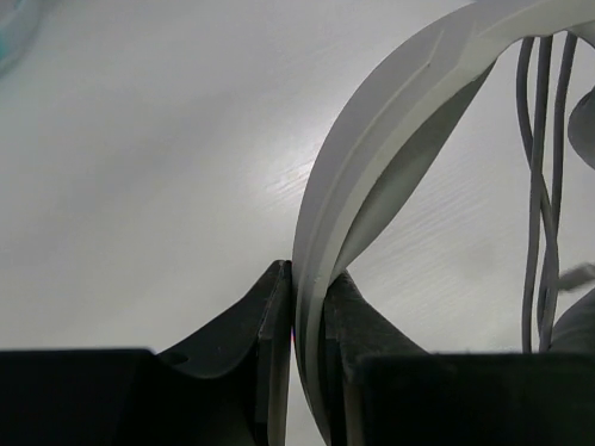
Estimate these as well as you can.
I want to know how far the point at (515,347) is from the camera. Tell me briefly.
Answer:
Close to 16.4 inches.
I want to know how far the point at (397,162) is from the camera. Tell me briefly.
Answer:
Close to 4.7 inches.
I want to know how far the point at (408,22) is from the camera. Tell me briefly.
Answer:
Close to 18.8 inches.
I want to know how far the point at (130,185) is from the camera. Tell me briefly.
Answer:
Close to 17.4 inches.
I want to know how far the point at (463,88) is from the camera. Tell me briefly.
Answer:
Close to 4.5 inches.
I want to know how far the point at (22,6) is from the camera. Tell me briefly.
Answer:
Close to 17.2 inches.
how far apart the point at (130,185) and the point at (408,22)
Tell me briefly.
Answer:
12.8 inches
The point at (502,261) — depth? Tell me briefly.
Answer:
About 17.0 inches.
